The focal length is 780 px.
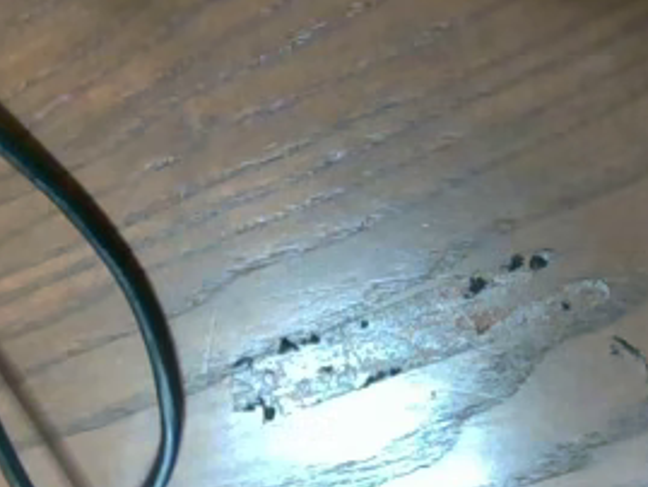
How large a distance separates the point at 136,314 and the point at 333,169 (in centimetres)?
5.6

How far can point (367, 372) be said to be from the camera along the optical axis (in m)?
0.17

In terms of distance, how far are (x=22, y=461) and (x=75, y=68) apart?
98 millimetres

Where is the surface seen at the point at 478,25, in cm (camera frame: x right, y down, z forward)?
(2.8, -4.0, 14.4)

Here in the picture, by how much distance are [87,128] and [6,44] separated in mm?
25

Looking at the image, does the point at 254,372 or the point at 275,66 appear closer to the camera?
the point at 275,66

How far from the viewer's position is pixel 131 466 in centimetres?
18.6

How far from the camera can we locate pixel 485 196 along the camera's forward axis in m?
0.15

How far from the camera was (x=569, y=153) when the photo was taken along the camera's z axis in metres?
0.15

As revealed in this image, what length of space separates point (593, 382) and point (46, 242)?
0.12m

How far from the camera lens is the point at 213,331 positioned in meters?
0.17

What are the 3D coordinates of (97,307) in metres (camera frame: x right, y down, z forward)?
(-0.051, 0.014, 0.174)

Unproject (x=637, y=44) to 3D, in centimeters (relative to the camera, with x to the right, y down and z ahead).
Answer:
(5.6, -3.6, 14.2)

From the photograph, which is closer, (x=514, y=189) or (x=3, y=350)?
(x=514, y=189)

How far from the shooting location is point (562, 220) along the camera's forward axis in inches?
6.07

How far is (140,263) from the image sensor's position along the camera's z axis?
0.553 feet

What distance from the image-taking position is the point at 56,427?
0.609ft

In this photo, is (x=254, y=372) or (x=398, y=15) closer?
(x=398, y=15)

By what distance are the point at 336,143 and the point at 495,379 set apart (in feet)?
0.19

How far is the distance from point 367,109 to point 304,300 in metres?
0.04

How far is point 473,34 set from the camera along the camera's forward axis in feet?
0.47
